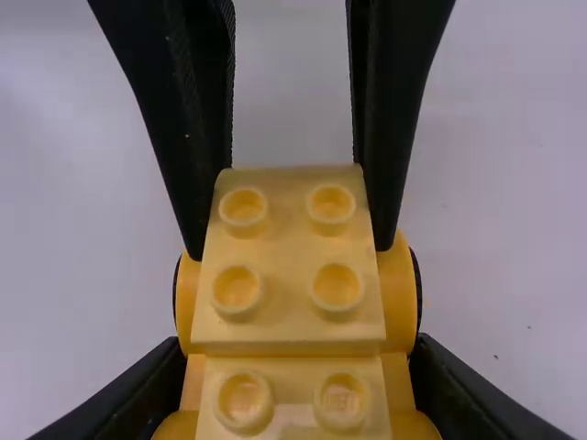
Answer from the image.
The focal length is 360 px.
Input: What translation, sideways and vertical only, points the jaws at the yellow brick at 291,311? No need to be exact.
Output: The lateral and vertical move bringing the gripper in line with the yellow brick at 291,311 is 1mm to the left and 32mm up.
